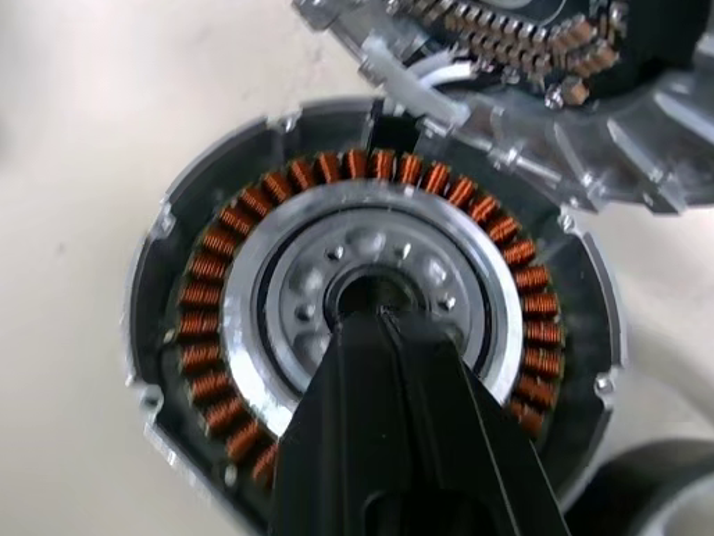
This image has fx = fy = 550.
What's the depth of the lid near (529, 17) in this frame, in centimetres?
8.4 centimetres
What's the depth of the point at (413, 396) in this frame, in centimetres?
6.6 centimetres
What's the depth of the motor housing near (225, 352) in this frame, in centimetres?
10.6 centimetres
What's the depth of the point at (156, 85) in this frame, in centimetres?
15.1 centimetres
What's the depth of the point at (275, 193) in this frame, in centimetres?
12.1 centimetres
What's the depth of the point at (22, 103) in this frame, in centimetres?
14.3 centimetres
